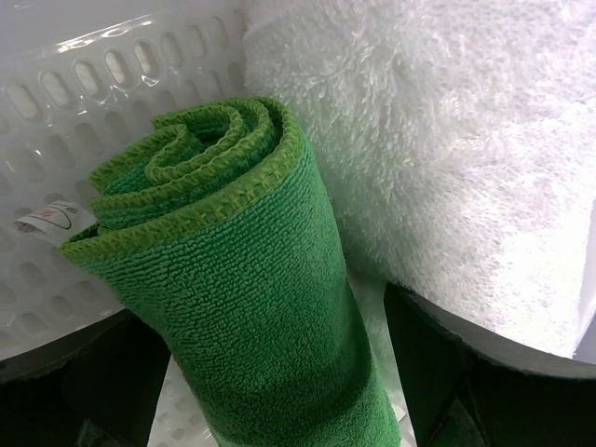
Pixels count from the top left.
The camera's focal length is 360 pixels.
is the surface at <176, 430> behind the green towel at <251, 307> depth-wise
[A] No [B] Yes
B
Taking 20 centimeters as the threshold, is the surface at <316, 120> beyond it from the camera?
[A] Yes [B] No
B
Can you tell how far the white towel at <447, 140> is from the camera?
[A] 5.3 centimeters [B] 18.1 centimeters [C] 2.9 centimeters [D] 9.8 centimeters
D
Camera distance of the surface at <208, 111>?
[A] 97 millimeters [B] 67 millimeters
A
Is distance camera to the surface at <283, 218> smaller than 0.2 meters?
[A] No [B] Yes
B
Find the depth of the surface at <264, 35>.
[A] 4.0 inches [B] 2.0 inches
A
